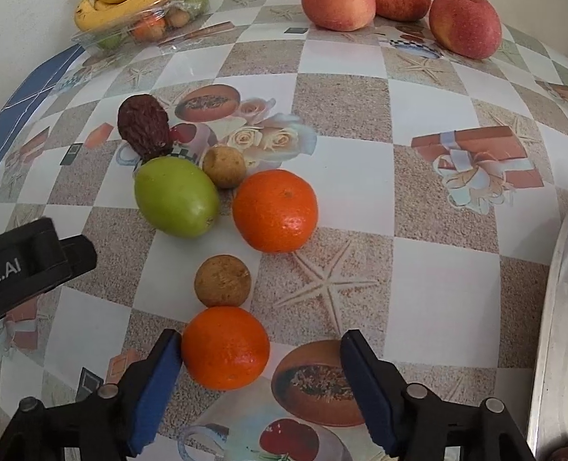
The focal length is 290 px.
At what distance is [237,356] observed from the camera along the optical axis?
0.099 meters

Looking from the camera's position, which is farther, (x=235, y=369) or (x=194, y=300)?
(x=194, y=300)

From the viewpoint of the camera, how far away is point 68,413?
0.052 meters

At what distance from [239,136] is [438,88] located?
0.503ft

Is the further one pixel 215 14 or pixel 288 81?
pixel 215 14

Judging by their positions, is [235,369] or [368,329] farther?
[368,329]

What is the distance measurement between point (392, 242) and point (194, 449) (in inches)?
5.60

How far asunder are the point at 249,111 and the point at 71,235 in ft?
0.511

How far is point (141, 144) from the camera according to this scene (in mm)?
169

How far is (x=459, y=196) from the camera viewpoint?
0.145 m

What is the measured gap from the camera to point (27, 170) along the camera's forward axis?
213 millimetres

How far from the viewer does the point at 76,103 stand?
9.64 inches

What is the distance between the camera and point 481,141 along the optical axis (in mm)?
156

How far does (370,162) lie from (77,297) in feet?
0.651

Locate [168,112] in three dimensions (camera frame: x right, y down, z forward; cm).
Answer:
(-8.8, -9.5, 20.2)

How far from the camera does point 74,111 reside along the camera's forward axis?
0.778ft

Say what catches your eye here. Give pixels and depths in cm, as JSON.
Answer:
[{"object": "dark date", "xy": [144, 125], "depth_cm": 16.6}, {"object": "green fruit", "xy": [176, 196], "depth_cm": 12.9}, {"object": "brown longan", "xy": [222, 280], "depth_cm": 11.9}, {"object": "small orange", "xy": [224, 349], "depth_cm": 9.9}]

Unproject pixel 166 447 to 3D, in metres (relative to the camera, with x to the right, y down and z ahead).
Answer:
(-0.056, 0.106, 0.104)
